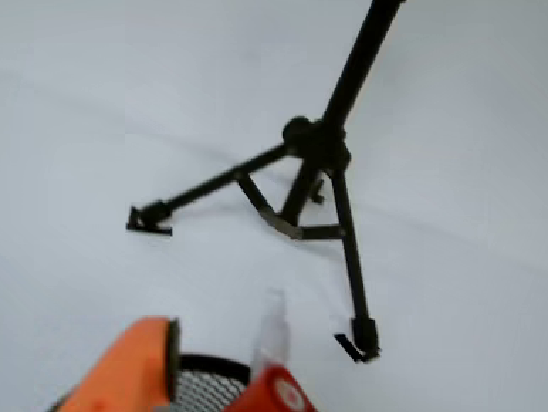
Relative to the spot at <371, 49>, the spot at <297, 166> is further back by 145 millimetres.
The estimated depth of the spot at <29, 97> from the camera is 410 millimetres.
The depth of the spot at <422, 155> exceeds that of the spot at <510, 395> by 86 millimetres.
